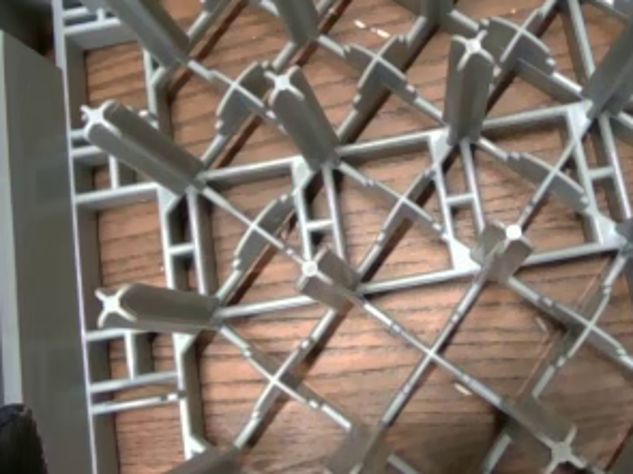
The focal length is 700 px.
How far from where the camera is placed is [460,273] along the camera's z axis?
246 millimetres

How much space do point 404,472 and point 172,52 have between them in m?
0.17

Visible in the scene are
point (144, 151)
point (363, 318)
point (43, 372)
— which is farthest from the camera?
point (363, 318)

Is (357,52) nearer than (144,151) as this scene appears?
No

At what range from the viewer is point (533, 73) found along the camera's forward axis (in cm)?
25.6

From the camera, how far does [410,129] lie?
0.26 m

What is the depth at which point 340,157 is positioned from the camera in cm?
26.1

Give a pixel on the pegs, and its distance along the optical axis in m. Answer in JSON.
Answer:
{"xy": [470, 89], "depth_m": 0.196}

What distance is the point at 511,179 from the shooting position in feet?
0.84

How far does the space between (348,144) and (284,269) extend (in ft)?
0.17

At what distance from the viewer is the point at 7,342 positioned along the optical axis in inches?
8.79

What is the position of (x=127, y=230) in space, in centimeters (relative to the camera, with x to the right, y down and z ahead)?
(-7.4, -0.3, 28.1)

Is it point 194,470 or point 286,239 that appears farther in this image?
point 286,239

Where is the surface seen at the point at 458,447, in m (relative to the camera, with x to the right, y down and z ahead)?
(0.051, 0.074, 0.248)

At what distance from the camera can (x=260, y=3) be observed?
0.911 feet

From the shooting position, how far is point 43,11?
0.936 ft

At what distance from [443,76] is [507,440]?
0.14 m

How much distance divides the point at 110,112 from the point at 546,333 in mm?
164
